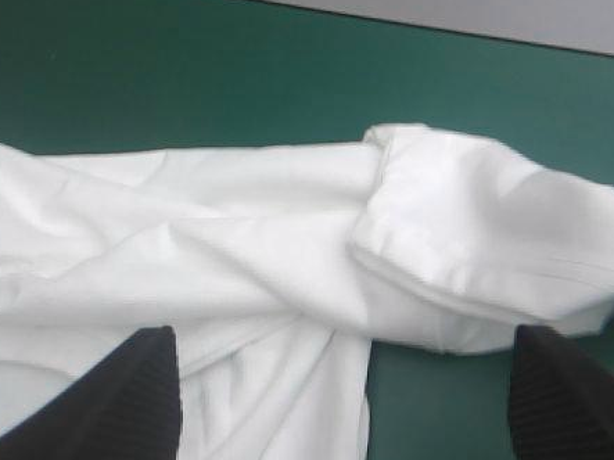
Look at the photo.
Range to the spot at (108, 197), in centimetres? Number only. 37.2
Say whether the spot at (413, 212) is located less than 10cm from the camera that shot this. No
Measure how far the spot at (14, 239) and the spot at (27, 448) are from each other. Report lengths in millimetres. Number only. 316
